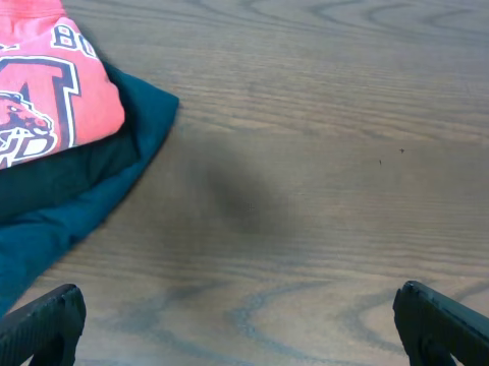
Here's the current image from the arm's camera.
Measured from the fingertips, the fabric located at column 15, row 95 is 23cm away.
